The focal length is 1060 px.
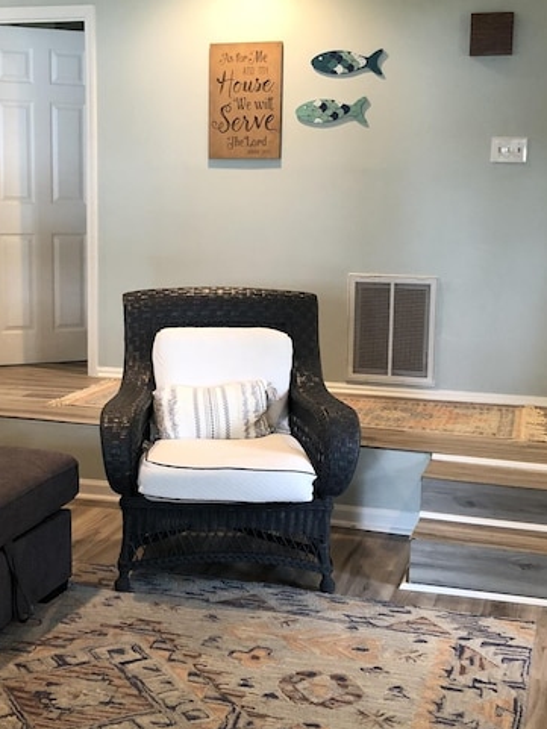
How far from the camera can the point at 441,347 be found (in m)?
5.36

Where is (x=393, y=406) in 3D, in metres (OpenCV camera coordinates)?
(0.58, 0.20, 5.15)

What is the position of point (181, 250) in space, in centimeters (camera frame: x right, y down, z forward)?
(-50, -61, 563)

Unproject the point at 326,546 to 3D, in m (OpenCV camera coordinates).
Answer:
(0.18, 0.62, 3.65)

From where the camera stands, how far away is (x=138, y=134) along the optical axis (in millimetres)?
5582

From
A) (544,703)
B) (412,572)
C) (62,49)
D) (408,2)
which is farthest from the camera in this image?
(62,49)

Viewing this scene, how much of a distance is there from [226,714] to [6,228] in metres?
3.96

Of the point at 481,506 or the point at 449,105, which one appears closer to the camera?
the point at 481,506

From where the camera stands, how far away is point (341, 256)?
542cm

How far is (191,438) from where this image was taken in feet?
12.5

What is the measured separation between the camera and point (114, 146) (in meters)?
5.63

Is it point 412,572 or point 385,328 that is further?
point 385,328

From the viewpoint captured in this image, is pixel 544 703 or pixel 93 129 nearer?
pixel 544 703

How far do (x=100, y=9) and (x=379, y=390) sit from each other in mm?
2486

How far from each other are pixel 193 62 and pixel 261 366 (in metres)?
2.13

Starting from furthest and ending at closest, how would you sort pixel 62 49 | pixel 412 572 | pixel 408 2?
1. pixel 62 49
2. pixel 408 2
3. pixel 412 572

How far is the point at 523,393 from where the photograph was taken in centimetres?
529

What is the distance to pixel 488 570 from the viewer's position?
373 centimetres

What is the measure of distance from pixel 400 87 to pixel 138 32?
1.42 m

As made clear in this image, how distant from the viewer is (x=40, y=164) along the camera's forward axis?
6112mm

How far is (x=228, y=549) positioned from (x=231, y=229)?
2.27 metres

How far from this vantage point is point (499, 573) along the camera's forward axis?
3723mm

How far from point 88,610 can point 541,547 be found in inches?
61.8
